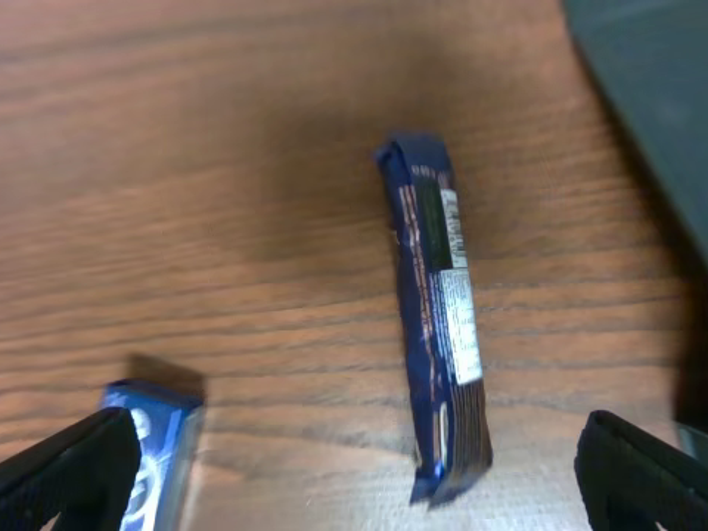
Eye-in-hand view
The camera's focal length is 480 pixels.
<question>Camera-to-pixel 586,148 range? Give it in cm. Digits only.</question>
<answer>19.7</answer>
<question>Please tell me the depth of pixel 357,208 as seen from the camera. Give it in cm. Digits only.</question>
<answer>21.1</answer>
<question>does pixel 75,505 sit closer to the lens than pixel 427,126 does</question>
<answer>Yes</answer>
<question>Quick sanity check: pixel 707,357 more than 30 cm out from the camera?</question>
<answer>No</answer>
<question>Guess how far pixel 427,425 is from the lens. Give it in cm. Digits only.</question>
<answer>17.4</answer>
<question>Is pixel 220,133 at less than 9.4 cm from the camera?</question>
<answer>No</answer>
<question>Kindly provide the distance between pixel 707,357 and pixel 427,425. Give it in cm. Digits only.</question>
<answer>11.3</answer>
